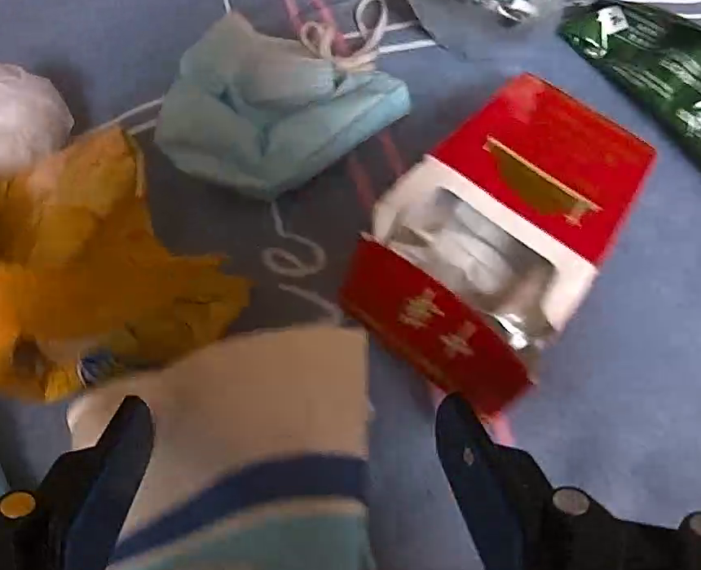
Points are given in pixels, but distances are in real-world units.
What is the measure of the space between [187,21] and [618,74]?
20.6 centimetres

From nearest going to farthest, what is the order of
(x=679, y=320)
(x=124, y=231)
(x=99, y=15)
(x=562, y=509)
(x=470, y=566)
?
(x=562, y=509) → (x=124, y=231) → (x=470, y=566) → (x=679, y=320) → (x=99, y=15)

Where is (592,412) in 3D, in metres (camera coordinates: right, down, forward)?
(0.071, 0.037, 0.131)

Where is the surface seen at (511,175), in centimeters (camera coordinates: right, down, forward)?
(4.5, -3.0, 13.3)

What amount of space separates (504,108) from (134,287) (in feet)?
0.395

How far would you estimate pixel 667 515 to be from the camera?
0.114 meters

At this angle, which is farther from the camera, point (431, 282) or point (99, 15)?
point (99, 15)

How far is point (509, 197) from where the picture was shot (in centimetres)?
12.9

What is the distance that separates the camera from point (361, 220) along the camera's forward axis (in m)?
0.165

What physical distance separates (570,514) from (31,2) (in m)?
0.412

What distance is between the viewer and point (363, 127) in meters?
0.169

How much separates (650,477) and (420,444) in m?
0.072

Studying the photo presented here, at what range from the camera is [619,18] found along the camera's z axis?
17.0 cm

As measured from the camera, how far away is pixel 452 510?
0.409ft

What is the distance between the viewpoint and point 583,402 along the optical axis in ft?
0.435

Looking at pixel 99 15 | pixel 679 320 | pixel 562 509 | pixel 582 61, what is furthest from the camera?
pixel 99 15

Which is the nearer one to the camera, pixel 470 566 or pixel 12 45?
pixel 470 566

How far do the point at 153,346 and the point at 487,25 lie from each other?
0.158 metres

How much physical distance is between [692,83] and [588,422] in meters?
0.130

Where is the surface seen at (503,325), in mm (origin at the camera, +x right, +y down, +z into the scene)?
(38, 10, 119)

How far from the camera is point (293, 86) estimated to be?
0.516 feet

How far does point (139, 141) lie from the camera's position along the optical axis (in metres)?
0.189
